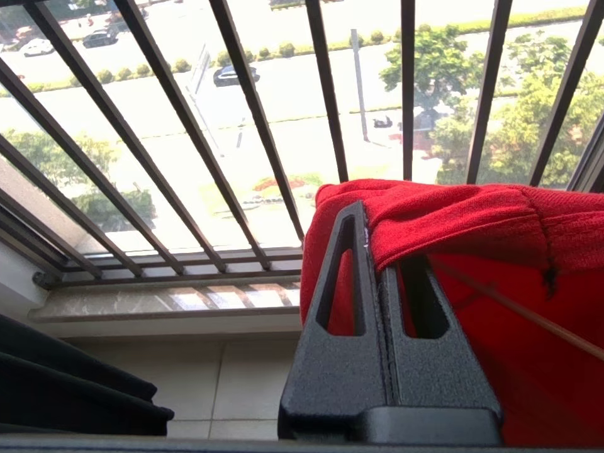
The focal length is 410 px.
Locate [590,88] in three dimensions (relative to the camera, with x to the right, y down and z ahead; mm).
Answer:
(516, -248, 689)

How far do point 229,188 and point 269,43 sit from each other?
0.369m

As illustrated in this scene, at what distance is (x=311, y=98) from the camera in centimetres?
75.5

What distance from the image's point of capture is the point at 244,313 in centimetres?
121.5

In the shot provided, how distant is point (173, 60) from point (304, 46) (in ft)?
0.755

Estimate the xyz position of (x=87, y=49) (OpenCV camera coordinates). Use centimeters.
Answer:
(-36.8, -30.6, 73.6)

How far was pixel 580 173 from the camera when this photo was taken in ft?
2.819

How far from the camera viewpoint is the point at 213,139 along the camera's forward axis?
0.861 metres

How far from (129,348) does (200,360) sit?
27.0cm

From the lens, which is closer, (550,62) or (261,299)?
(550,62)

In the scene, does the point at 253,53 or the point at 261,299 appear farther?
the point at 261,299

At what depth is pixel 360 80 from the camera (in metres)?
0.716

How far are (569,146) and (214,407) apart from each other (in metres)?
1.233

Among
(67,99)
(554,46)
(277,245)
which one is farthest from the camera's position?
(277,245)

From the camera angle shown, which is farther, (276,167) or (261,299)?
(261,299)

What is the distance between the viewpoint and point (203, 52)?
70.6 centimetres

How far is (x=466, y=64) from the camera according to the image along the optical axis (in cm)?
66.8

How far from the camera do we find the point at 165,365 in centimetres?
141.7

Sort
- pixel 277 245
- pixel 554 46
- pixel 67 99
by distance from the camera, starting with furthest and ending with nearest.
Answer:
1. pixel 277 245
2. pixel 67 99
3. pixel 554 46

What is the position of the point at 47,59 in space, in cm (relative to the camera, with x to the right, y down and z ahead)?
(-45.0, -29.6, 76.0)

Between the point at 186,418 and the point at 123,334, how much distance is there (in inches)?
13.61

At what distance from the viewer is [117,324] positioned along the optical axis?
1327mm

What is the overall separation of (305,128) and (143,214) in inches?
21.00
